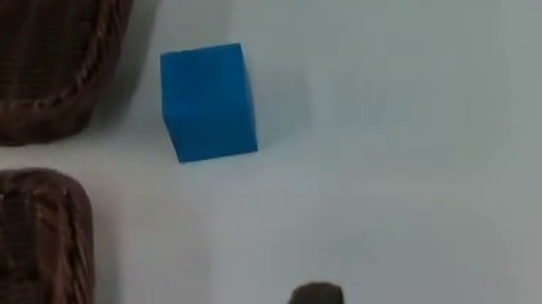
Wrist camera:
Question: gripper aperture needed for the small blue cube @ (208,114)?
(a) 47.0 centimetres (b) 5.2 centimetres (c) 22.5 centimetres (d) 10.8 centimetres
Answer: (b)

Question: What's the z-distance of the small blue cube @ (208,114) from the camera?
(a) 50.8 centimetres (b) 13.9 centimetres (c) 7.3 centimetres (d) 26.6 centimetres
Answer: (a)

